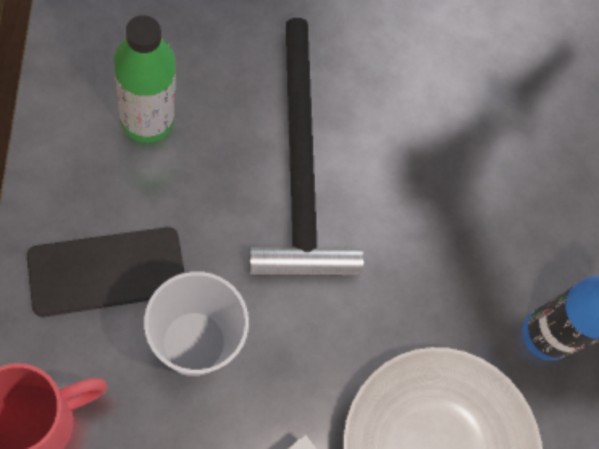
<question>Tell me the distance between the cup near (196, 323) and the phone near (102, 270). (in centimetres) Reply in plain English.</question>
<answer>Approximately 10.3 cm.</answer>
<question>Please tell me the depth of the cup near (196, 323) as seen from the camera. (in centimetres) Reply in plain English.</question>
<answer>Close to 83.4 cm.</answer>
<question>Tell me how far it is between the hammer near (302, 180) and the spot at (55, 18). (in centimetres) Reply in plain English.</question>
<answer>About 31.9 cm apart.</answer>
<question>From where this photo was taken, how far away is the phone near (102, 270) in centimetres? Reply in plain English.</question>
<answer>Maybe 83.4 cm.</answer>
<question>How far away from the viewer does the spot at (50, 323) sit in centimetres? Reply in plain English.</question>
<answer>It's 81.9 cm away.</answer>
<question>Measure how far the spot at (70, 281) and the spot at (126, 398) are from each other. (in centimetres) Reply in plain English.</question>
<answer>Approximately 12.2 cm.</answer>
